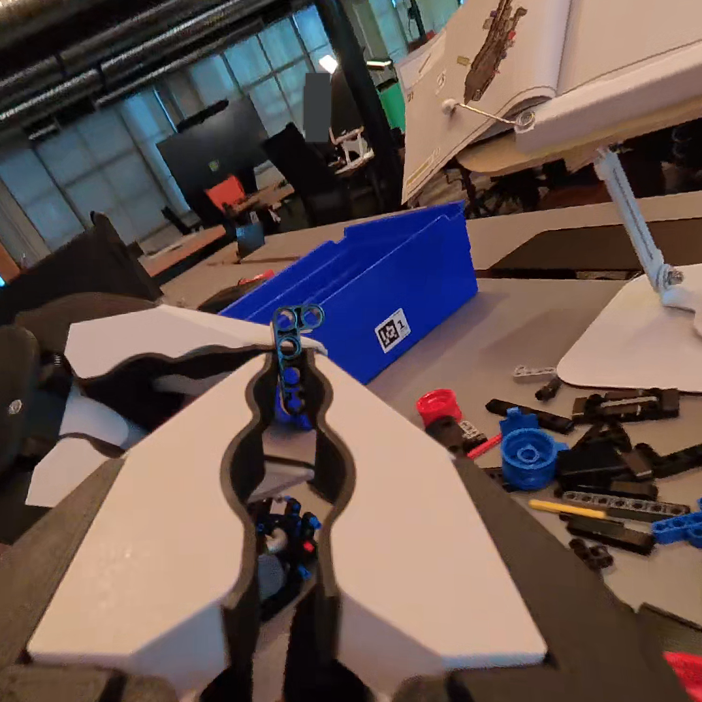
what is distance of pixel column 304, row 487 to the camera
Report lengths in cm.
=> 42.2
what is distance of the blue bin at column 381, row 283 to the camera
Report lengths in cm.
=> 53.0
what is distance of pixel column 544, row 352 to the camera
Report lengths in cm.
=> 45.5
